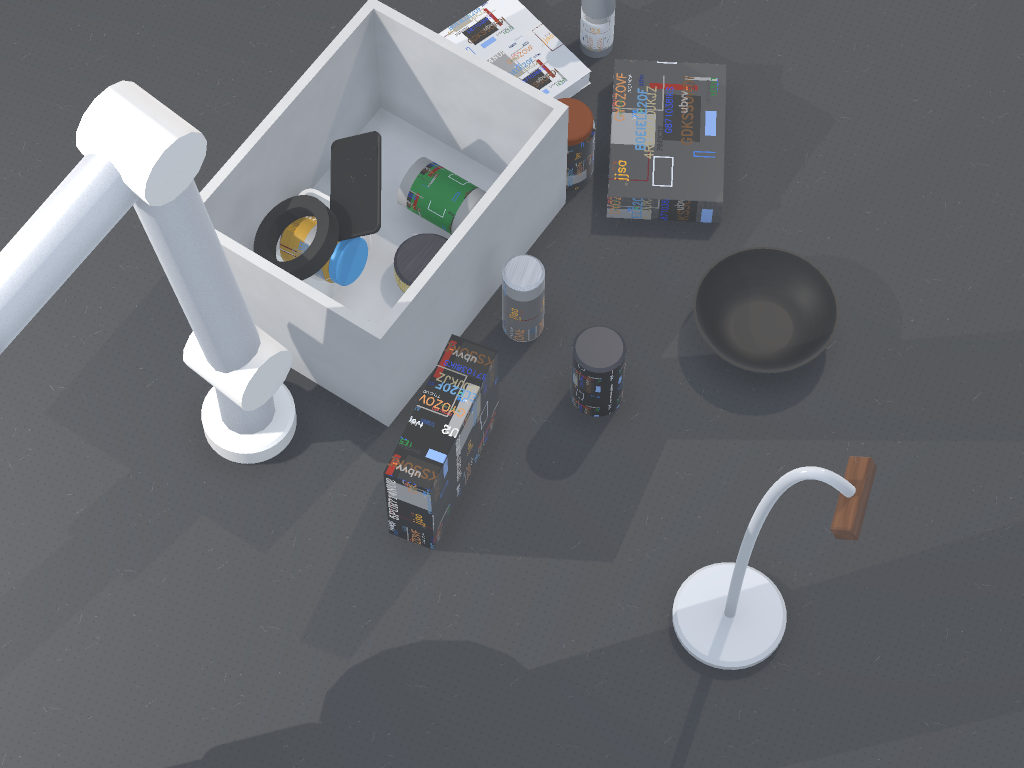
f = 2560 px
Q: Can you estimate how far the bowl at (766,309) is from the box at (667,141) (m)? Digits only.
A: 0.26
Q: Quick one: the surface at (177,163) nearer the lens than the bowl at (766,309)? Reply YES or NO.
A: YES
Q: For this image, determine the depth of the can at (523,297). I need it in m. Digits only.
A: 3.15
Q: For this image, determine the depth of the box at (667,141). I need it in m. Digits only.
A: 3.33
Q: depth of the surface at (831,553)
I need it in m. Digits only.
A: 3.11
